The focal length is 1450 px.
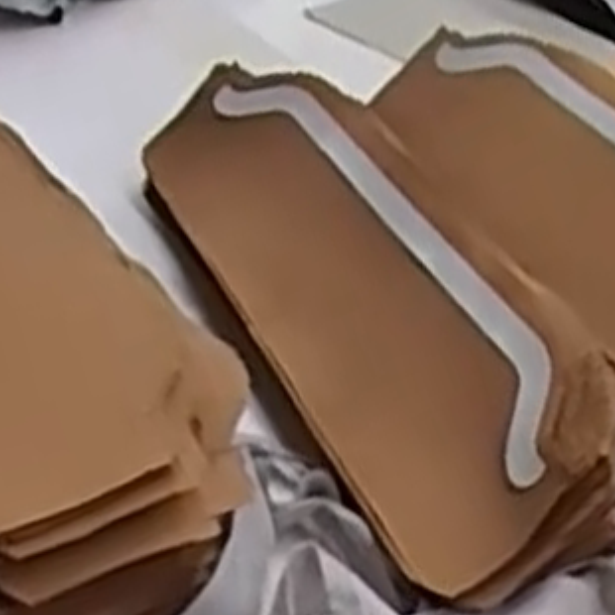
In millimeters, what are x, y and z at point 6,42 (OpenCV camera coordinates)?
(-214, -190, 1050)

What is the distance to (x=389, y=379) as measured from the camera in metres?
0.640

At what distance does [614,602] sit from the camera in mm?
569

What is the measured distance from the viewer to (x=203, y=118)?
0.850 m

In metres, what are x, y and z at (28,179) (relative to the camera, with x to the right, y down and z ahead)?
(-0.138, -0.064, 0.738)

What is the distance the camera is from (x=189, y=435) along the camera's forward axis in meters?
0.561

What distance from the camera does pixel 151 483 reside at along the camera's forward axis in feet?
1.748

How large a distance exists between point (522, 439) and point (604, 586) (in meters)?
0.065

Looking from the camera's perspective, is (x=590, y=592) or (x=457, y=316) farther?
(x=457, y=316)

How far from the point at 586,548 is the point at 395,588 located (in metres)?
0.078

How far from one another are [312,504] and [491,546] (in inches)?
3.53

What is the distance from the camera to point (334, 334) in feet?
2.234

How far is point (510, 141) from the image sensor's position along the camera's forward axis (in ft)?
2.679

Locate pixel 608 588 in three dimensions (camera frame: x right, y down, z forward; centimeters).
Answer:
(11.8, 11.0, 57.2)

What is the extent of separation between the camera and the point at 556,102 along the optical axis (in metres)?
0.793

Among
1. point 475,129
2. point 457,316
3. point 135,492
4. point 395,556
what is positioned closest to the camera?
point 135,492

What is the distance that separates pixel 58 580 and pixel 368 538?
0.421ft

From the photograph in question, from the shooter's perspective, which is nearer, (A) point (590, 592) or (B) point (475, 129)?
(A) point (590, 592)

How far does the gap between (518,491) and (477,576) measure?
0.036m

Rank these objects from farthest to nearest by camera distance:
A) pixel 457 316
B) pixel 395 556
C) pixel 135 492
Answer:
pixel 457 316
pixel 395 556
pixel 135 492

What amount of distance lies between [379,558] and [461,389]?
77mm

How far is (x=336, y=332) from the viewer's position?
0.680 m
